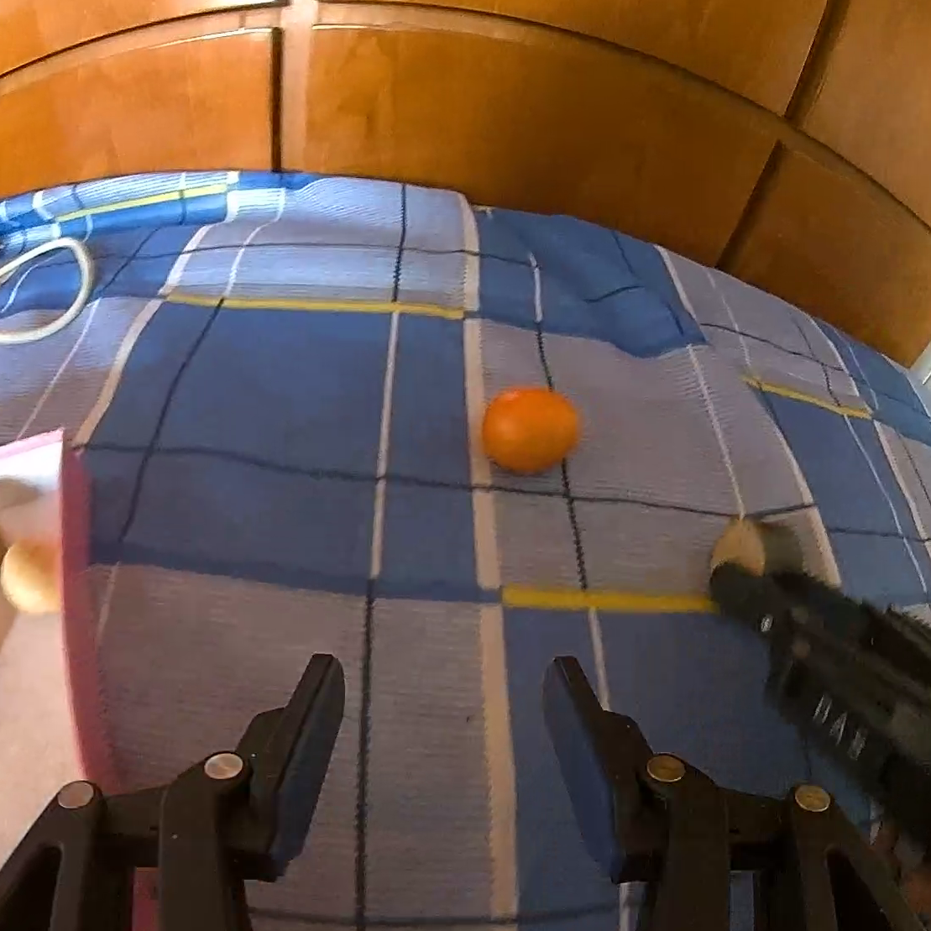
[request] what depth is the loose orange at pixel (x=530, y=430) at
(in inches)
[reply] 7
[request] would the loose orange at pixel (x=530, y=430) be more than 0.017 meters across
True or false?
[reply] true
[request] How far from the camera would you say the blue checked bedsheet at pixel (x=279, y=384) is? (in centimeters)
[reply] 21
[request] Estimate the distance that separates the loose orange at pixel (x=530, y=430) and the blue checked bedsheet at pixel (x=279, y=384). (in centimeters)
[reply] 11
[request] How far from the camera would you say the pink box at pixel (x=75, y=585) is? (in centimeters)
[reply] 13
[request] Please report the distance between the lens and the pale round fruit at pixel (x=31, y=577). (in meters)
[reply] 0.13
